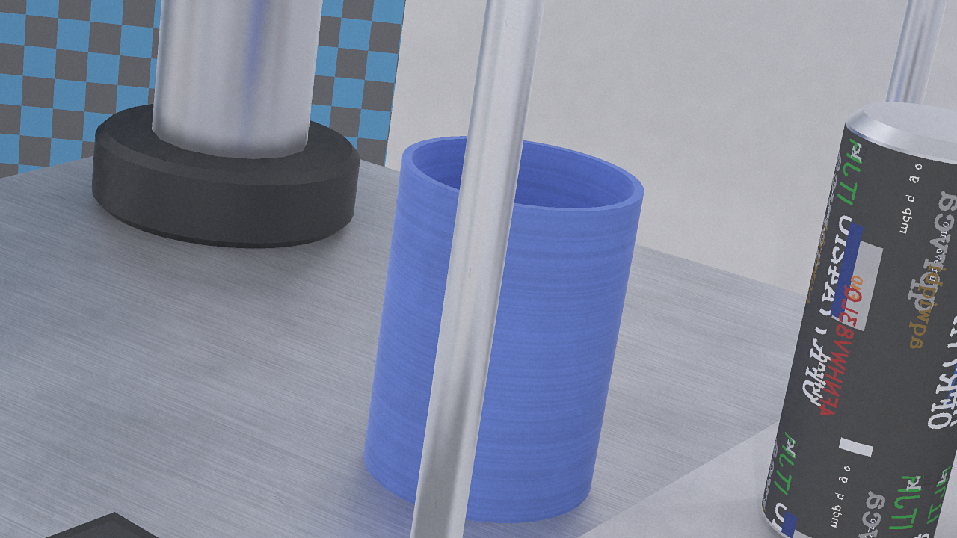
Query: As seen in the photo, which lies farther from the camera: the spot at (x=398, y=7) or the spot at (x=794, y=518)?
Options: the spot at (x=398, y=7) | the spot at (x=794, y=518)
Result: the spot at (x=398, y=7)
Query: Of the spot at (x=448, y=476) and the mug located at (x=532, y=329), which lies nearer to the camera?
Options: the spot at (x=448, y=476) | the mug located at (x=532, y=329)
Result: the spot at (x=448, y=476)
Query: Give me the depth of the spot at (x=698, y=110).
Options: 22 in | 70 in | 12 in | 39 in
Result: 39 in
